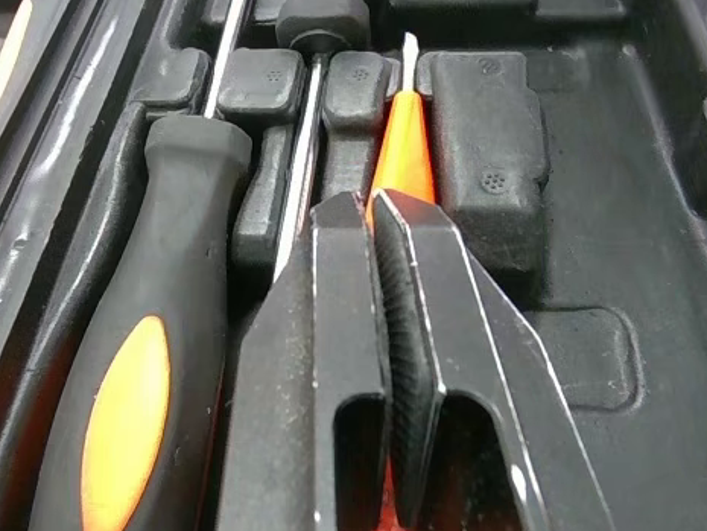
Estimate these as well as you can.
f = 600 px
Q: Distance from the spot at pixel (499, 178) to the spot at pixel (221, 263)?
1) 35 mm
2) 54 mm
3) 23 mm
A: 2) 54 mm
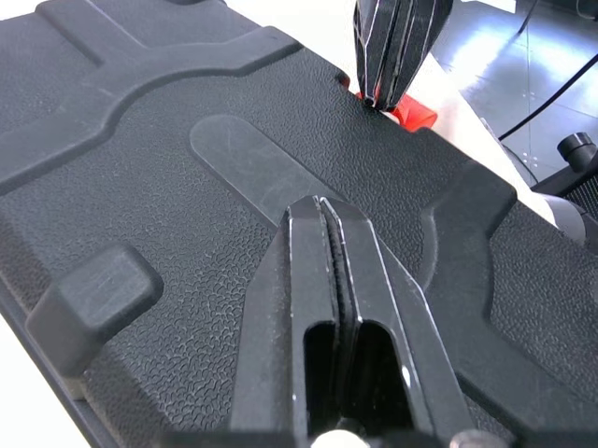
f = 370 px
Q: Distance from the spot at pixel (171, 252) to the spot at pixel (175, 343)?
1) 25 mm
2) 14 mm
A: 1) 25 mm
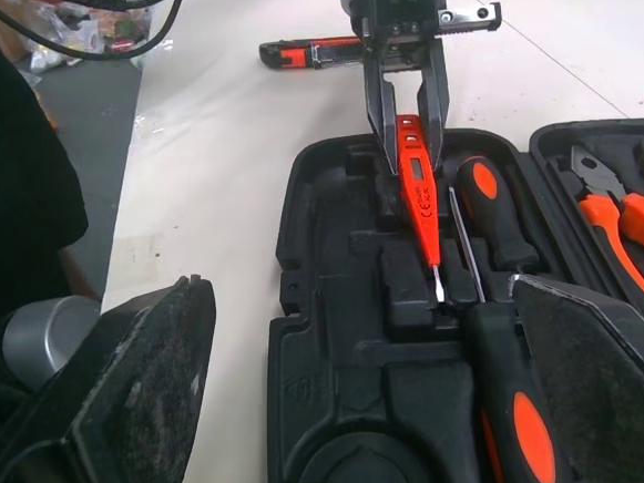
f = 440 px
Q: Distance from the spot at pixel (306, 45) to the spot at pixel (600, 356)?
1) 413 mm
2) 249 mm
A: 1) 413 mm
